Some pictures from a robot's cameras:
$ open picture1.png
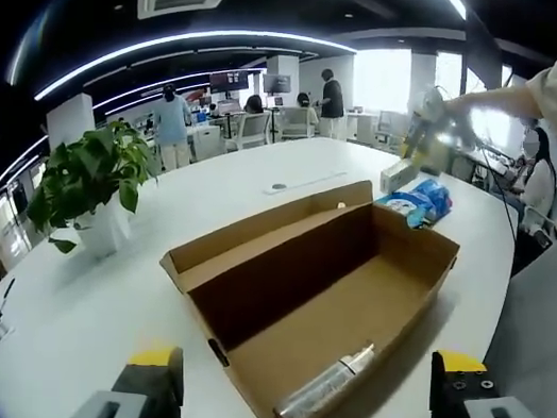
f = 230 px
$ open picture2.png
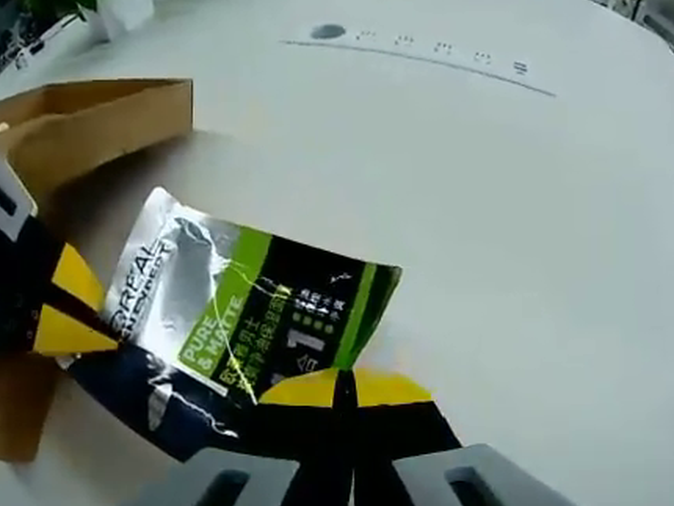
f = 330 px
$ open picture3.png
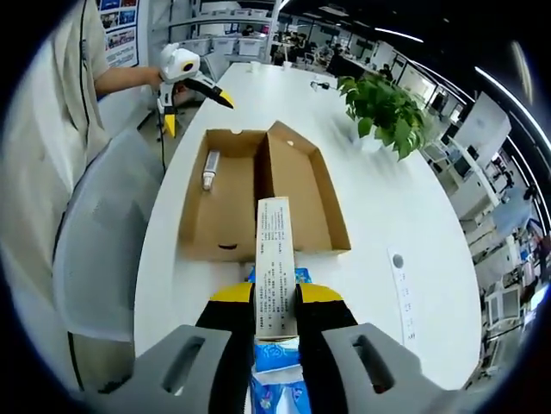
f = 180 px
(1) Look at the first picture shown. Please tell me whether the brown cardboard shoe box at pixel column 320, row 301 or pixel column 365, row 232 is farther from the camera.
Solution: pixel column 365, row 232
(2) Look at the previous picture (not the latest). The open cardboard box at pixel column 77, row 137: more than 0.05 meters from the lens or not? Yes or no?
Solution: yes
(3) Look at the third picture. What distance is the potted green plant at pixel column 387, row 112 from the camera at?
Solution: about 0.44 meters
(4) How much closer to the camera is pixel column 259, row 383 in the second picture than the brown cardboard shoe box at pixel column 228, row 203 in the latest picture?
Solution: 0.25 meters
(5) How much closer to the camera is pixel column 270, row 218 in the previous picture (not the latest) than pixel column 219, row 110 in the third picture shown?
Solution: 0.43 meters
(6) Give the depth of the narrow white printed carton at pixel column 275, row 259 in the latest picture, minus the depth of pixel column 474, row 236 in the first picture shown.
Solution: -0.24 meters
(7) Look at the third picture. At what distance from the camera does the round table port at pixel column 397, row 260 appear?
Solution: about 0.38 meters
